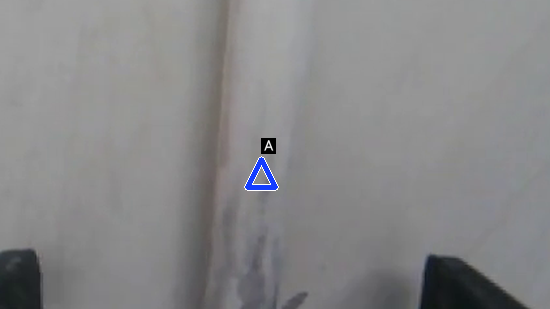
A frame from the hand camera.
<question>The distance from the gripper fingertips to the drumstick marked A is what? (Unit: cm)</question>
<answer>Roughly 2.5 centimetres.</answer>
